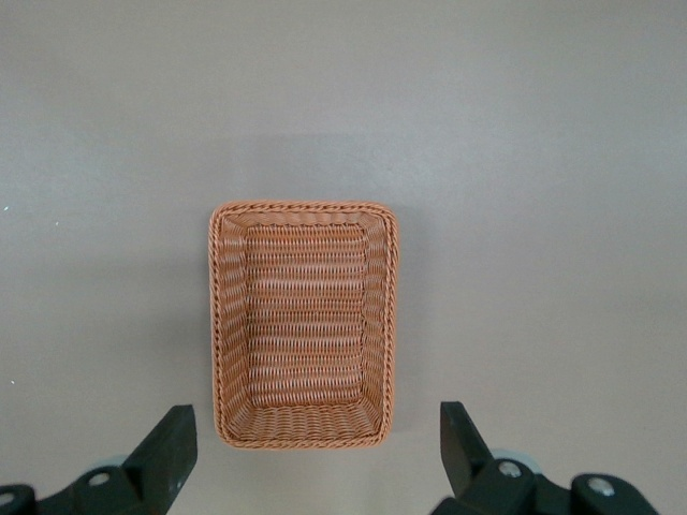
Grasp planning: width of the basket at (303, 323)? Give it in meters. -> 0.242
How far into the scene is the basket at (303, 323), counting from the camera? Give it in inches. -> 24.0
